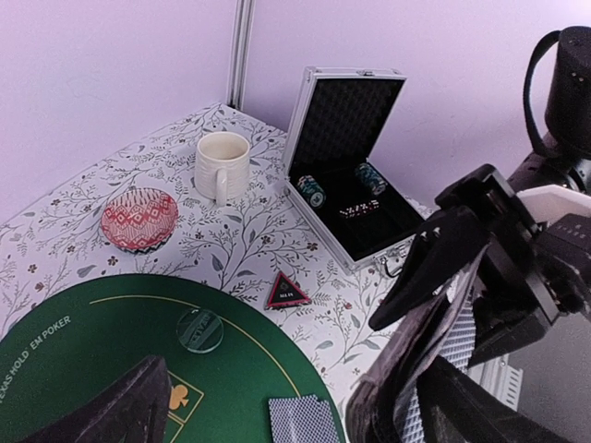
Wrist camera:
Prompt: If a wipe transition reveals the image starting from the left edge, is the gripper revealed before or after the cream mug?
Response: after

Prompt: If the photo were mistakenly rotated 180 degrees and then flipped top-to-bottom, which side of centre would the pink-patterned bowl @ (138, 221) be on, right or left?
Response: right

Prompt: If this photo were cut into a left photo and a right photo, which one, left or right, would the pink-patterned bowl @ (138, 221) mostly fit into?
Response: left

Prompt: In an image editor, if I drag the gripper horizontally until it overlaps the cream mug, which direction, left or right, do I drag?
Response: left

